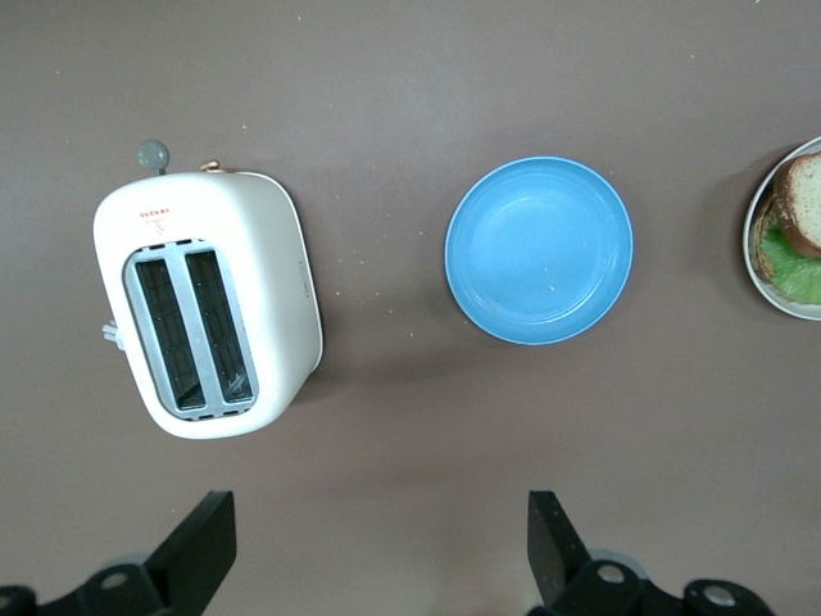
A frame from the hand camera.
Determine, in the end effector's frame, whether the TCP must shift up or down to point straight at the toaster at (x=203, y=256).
Up.
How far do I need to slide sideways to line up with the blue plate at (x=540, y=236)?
Right: 0.146 metres.
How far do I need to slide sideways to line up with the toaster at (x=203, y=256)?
Left: 0.166 metres.
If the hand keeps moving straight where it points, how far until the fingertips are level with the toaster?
Approx. 0.256 metres.
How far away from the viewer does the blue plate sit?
Approx. 0.538 metres.
